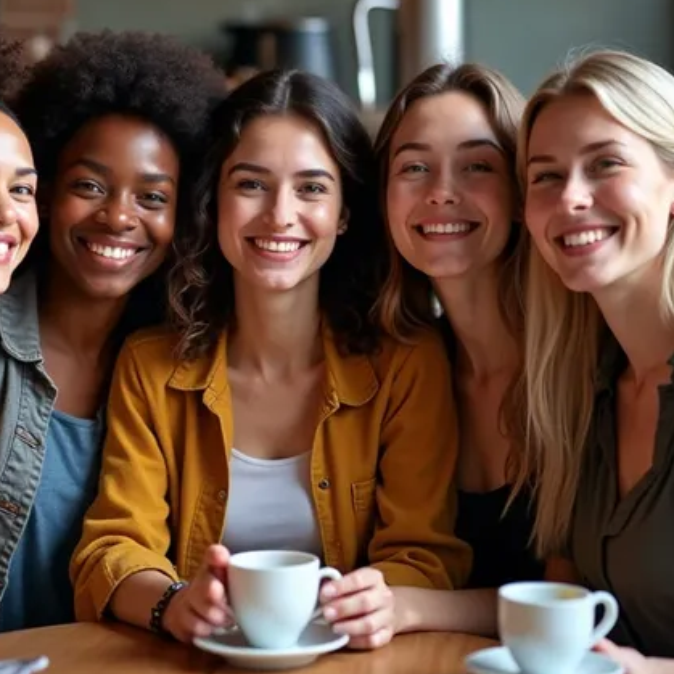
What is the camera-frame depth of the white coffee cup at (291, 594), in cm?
143.5
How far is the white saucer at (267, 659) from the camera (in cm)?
146.4
